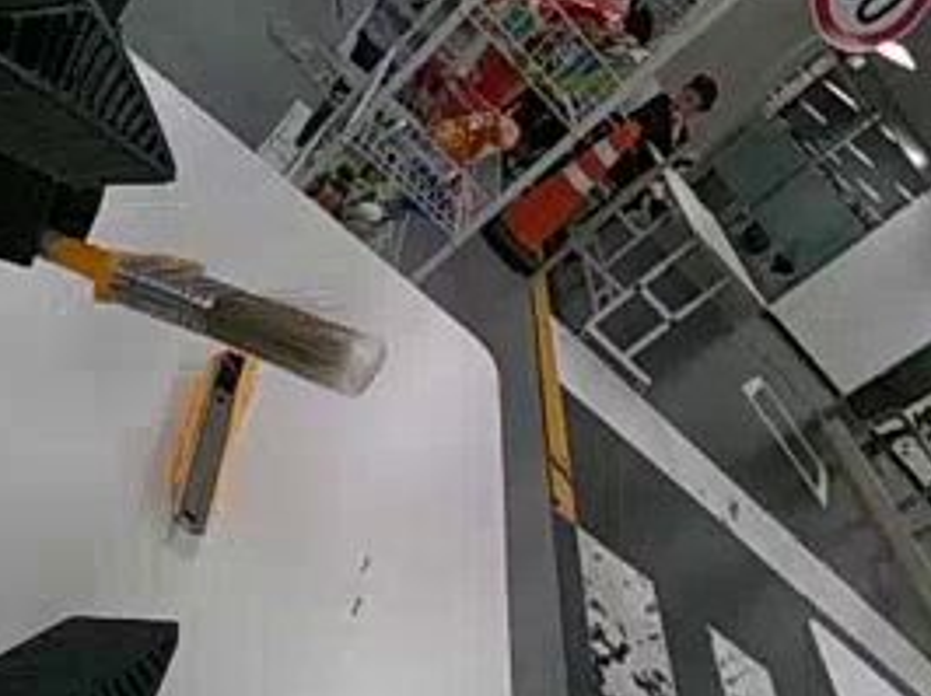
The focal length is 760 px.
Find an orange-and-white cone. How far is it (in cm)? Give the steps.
Position in the image: (551, 204)
Endpoints: (517, 240), (615, 130)
Span in pixels = sqrt((615 - 517)**2 + (240 - 130)**2) = 147 px
True span ~ 61.6 cm
Depth = focal length * true span / span in pixels = 760 * 61.6 / 147 = 318.5 cm
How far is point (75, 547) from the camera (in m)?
0.366
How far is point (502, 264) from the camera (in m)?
3.425
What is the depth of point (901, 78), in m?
5.868
